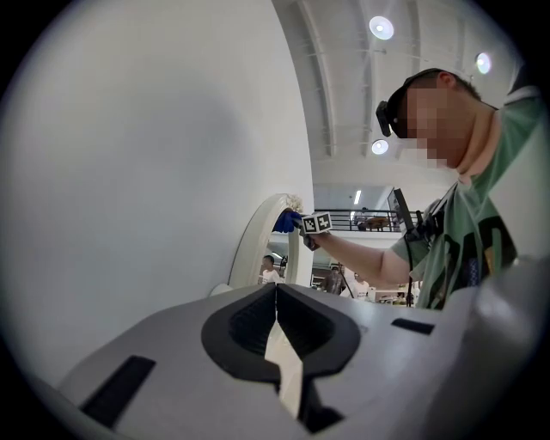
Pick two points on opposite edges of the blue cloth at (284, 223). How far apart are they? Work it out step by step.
True size ≈ 11.1 cm
Edge pixels: (280, 231), (294, 211)
Size in pixels = √((294 − 280)² + (231 − 211)²) = 24 px
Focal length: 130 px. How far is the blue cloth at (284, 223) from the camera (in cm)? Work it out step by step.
Distance = focal length × true size / size in pixels = 130 × 11.1 / 24 = 60.1 cm
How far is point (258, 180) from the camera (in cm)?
37.6
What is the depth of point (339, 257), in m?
0.463
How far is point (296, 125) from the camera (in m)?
0.847
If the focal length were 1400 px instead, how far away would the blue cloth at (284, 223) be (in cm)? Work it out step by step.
Distance = focal length × true size / size in pixels = 1400 × 11.1 / 24 = 647.5 cm
